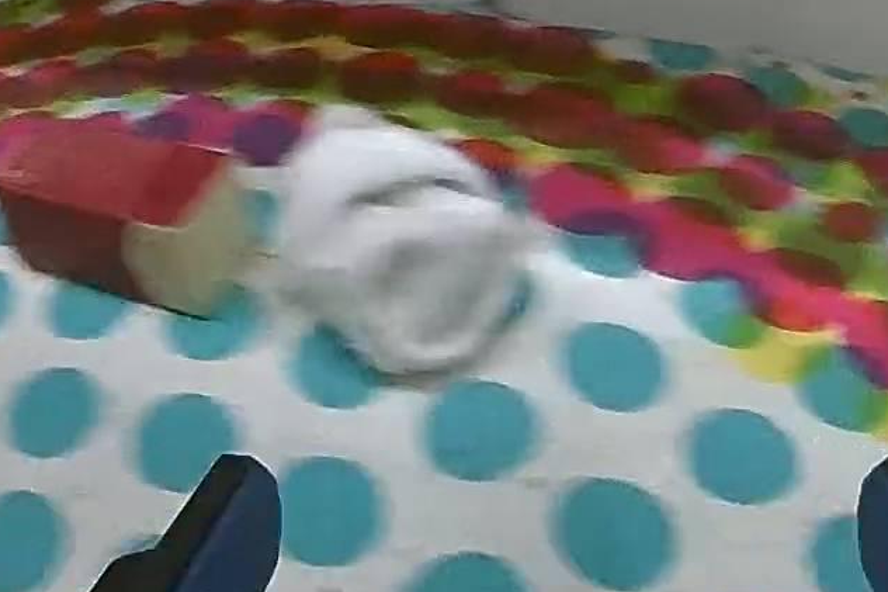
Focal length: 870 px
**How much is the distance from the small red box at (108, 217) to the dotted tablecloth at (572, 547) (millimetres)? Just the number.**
120

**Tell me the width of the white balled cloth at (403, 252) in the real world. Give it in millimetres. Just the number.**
58

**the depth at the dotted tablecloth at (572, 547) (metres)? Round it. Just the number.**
0.15

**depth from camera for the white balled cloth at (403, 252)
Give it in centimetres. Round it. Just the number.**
17

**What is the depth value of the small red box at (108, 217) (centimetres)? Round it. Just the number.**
17

